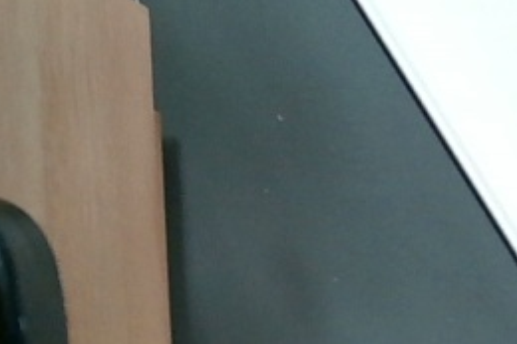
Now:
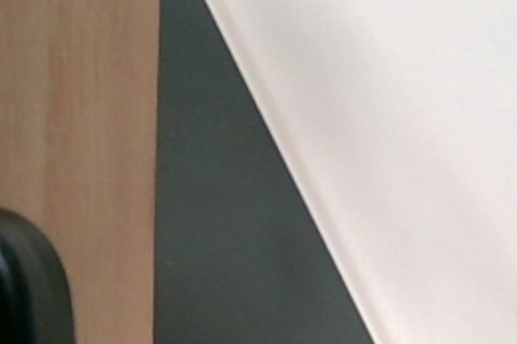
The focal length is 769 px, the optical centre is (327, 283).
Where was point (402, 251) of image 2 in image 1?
out of view
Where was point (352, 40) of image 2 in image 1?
out of view
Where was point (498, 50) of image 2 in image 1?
out of view
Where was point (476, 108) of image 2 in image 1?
out of view
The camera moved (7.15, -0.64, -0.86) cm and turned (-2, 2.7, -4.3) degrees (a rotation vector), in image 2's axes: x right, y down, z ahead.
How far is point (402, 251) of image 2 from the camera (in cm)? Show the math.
In image 1: out of view, so can't triangulate
Depth by eye ≈ 36.3 cm
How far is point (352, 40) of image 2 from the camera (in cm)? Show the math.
In image 1: out of view, so can't triangulate
Depth by eye ≈ 36.0 cm
